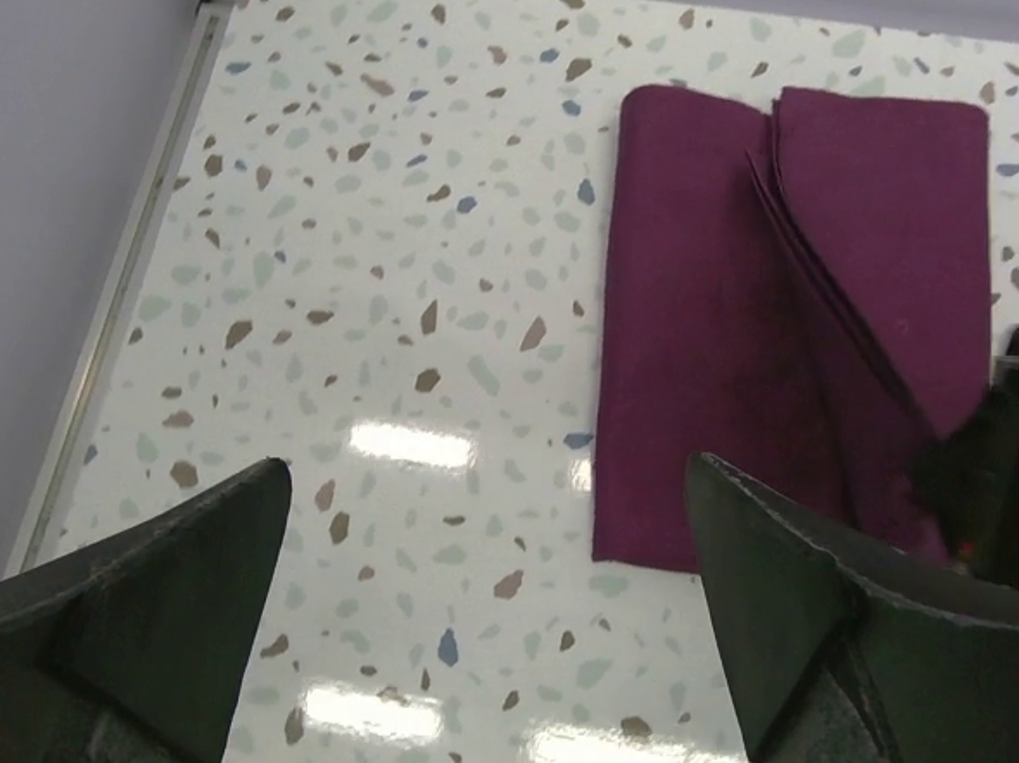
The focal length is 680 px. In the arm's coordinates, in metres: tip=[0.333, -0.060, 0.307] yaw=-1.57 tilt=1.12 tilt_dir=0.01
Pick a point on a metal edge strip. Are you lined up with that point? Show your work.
Metal edge strip: pixel (137, 280)
Spot straight below the gripper: (518, 519)
Offset right in the image ≈ -0.280 m
Offset up in the image ≈ 0.169 m
Image right, in the arm's axes = (cos(yaw), sin(yaw)) = (cos(-1.57), sin(-1.57)) = (0.001, -1.000)
Image up, in the arm's axes = (-sin(yaw), cos(yaw)) = (1.000, 0.001)
Move = offset right × image right + offset up × image up = -0.280 × (0.001, -1.000) + 0.169 × (1.000, 0.001) = (0.169, 0.280) m
Target = tip + move = (0.333, -0.060) + (0.169, 0.280) = (0.502, 0.220) m
Distance to move = √(0.169² + 0.280²) = 0.327 m
Lined up (within 0.02 m)? 0.327 ≥ 0.02, so no
